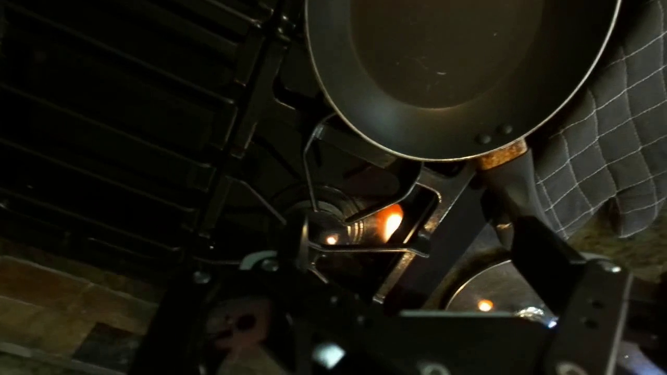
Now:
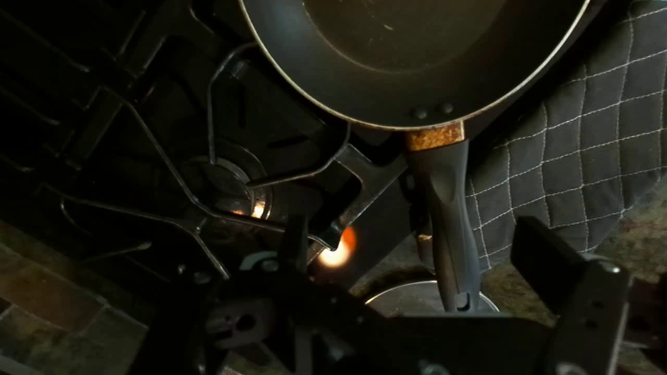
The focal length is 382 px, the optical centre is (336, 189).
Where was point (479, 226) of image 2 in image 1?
[550, 206]
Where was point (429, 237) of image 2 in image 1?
[507, 226]
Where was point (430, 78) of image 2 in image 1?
[485, 105]
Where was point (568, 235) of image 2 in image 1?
[636, 194]
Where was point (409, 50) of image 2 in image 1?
[462, 86]
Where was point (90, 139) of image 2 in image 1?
[214, 212]
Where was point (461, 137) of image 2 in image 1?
[524, 149]
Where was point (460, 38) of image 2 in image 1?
[504, 65]
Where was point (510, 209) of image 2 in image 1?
[576, 184]
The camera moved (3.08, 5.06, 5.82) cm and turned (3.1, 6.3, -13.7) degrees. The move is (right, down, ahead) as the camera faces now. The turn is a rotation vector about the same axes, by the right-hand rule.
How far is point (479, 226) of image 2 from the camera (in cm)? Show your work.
Same point in image 1: (550, 206)
Lens distortion: small
With the camera's turn undone = (550, 206) rotated by (-3.1, -6.3, 13.7) degrees = (488, 268)
Disparity in y = 268 − 226 = 42 px
Pixels from centre = 268 − 189 = 79 px
Depth = (focal length × move down − pixels from centre × move ahead) / disparity = (382 × 5.06 − 79 × 5.82) / 42 = (1932.92 − 459.78) / 42 = 1473.14 / 42 = 35.1 cm
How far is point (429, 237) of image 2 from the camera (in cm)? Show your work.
Same point in image 1: (507, 226)
Lens distortion: small
With the camera's turn undone = (507, 226) rotated by (-3.1, -6.3, 13.7) degrees = (445, 278)
Disparity in y = 278 − 237 = 41 px
Pixels from centre = 278 − 189 = 89 px
Depth = (focal length × move down − pixels from centre × move ahead) / disparity = (382 × 5.06 − 89 × 5.82) / 41 = (1932.92 − 517.98) / 41 = 1414.94 / 41 = 34.5 cm
